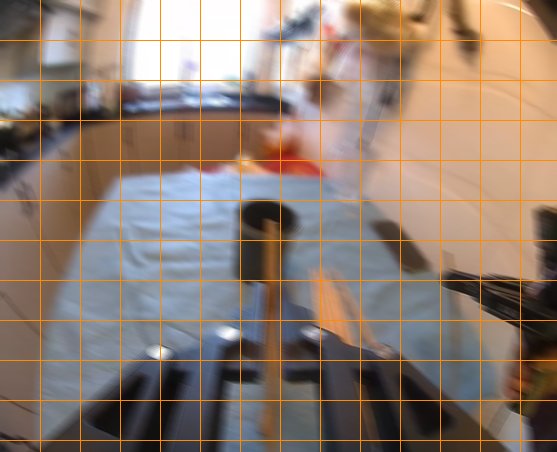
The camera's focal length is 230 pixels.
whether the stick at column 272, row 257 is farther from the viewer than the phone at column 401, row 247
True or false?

false

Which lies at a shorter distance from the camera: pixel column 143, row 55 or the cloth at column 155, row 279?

the cloth at column 155, row 279

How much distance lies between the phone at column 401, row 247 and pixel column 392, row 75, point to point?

55.7cm

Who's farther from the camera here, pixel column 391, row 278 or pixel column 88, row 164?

pixel column 88, row 164

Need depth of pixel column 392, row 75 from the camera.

55.2cm

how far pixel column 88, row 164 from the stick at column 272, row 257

166.5cm

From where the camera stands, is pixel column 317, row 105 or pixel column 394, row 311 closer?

pixel column 394, row 311

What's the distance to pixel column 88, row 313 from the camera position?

20.8cm

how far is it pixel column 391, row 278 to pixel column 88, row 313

49.2cm

